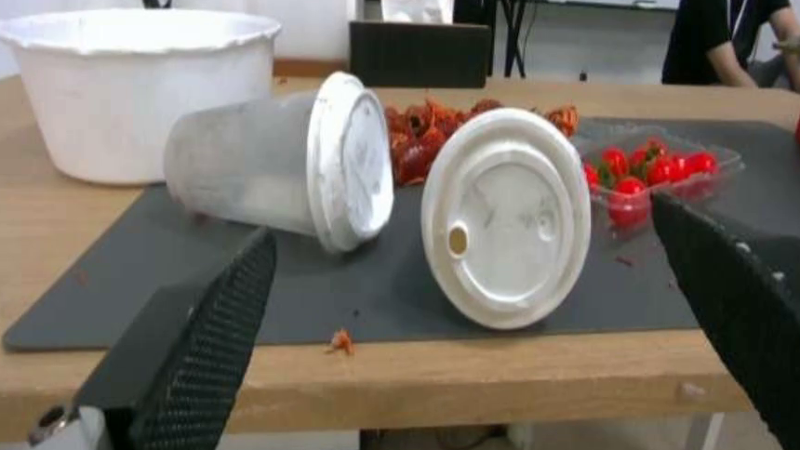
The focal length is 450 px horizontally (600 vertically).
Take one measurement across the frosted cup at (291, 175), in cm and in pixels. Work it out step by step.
Physical size: about 15.2 cm
Edges: (185, 206), (388, 148)
Size in pixels = sqrt((388 - 185)^2 + (206 - 148)^2) = 211 px
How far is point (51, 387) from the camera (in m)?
0.21
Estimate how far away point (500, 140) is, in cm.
22.9
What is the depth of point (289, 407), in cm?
22.4
